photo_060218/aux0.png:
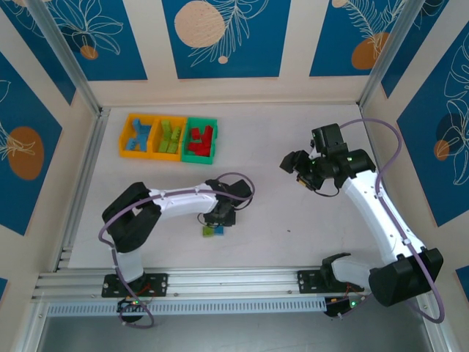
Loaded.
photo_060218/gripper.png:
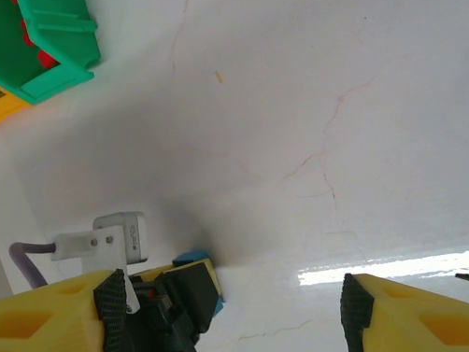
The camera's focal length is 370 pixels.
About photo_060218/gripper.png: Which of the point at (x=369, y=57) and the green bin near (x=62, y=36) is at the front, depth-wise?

The point at (x=369, y=57)

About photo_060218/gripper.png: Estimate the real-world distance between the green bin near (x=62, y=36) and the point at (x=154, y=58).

9.3 centimetres

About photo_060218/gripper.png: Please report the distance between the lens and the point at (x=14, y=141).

54.7 centimetres

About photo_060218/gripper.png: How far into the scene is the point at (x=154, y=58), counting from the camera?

35.7 centimetres

